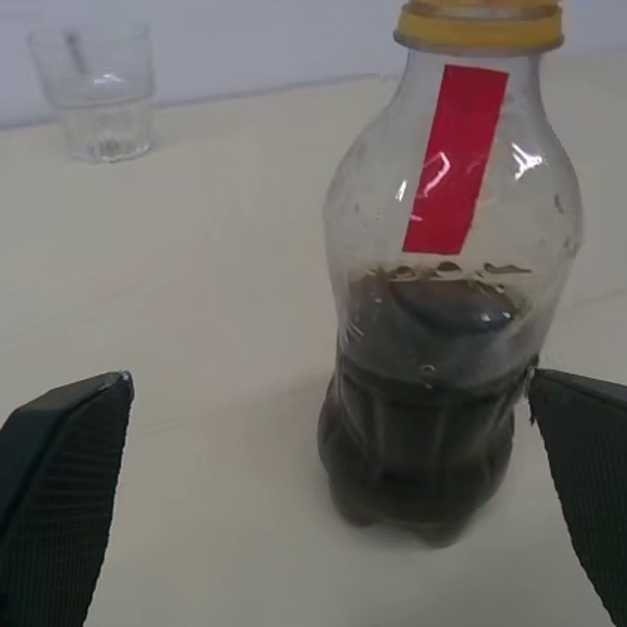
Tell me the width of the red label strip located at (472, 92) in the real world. 1.2 centimetres.
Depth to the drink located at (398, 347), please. 14.5 centimetres.
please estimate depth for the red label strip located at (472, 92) 11.4 centimetres.
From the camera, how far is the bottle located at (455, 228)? 12.6 centimetres.
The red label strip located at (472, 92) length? 3.8 centimetres.
